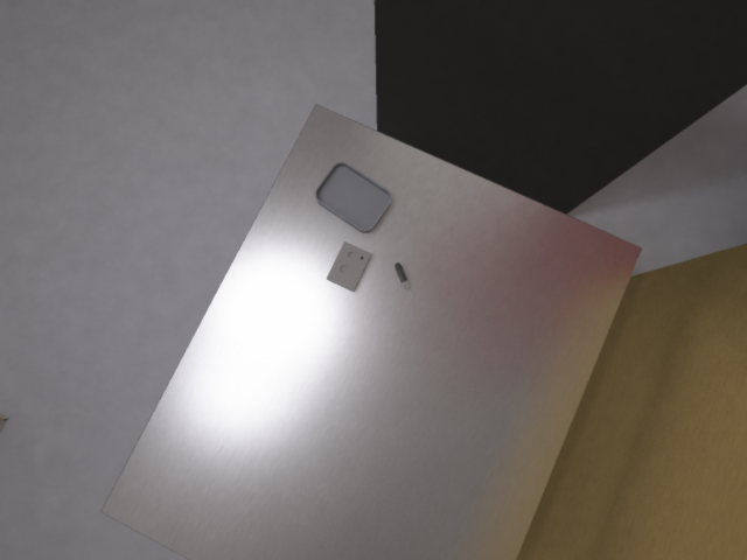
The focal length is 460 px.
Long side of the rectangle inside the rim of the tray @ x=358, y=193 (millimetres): 114
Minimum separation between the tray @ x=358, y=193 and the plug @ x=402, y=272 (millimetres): 70
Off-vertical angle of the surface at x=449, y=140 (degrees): 0
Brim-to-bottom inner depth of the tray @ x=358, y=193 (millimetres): 15
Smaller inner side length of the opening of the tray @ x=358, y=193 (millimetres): 79
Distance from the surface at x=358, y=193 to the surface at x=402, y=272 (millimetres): 160
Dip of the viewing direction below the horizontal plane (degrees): 82
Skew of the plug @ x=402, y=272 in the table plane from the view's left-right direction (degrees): 68
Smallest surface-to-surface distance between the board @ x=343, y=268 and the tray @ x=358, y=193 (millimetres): 28
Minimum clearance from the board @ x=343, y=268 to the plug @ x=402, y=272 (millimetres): 43
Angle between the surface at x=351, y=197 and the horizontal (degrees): 0
